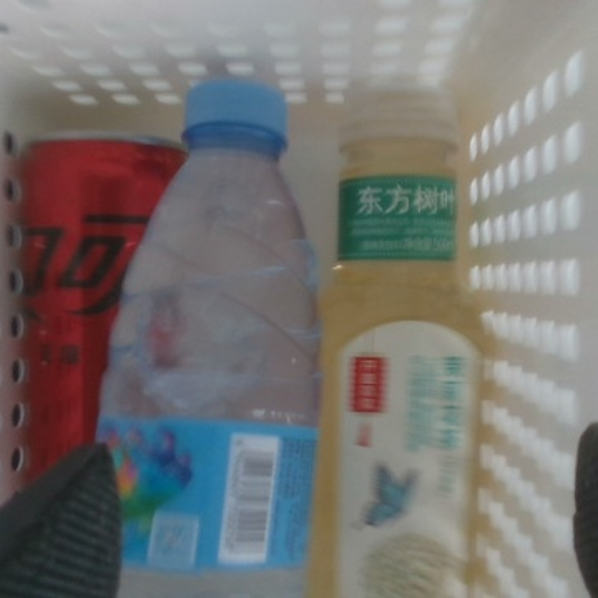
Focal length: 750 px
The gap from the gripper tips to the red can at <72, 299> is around 153 millimetres.
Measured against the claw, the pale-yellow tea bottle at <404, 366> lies right.
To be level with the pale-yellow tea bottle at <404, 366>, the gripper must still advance 104 millimetres.
